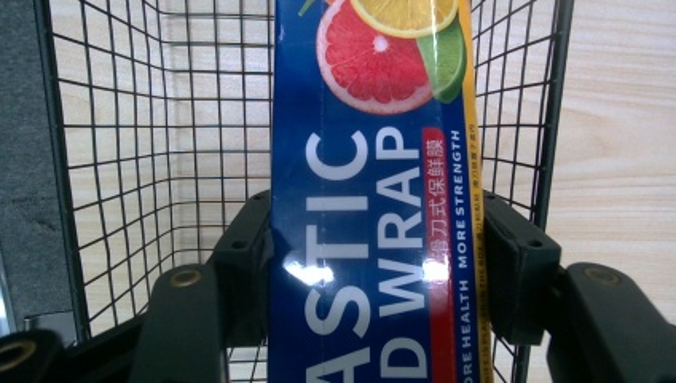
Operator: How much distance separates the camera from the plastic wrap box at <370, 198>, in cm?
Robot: 6.7
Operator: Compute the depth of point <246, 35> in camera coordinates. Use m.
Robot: 0.164
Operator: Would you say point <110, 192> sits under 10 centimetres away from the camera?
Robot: no
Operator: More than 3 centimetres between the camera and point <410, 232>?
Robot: yes
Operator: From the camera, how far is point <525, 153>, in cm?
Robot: 18.2
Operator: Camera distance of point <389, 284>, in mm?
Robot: 65
